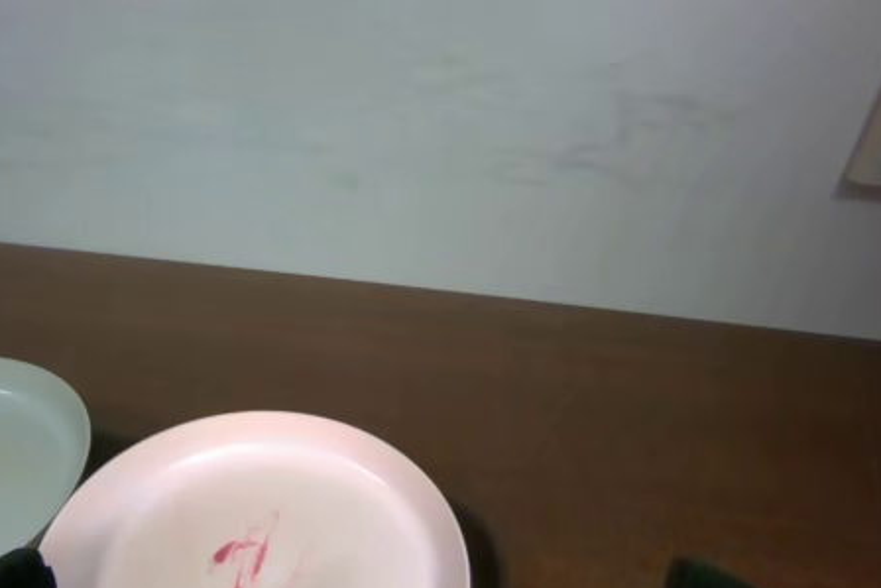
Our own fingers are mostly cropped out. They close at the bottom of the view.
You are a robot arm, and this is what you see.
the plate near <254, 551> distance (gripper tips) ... 22.0 cm
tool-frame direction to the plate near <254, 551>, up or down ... down
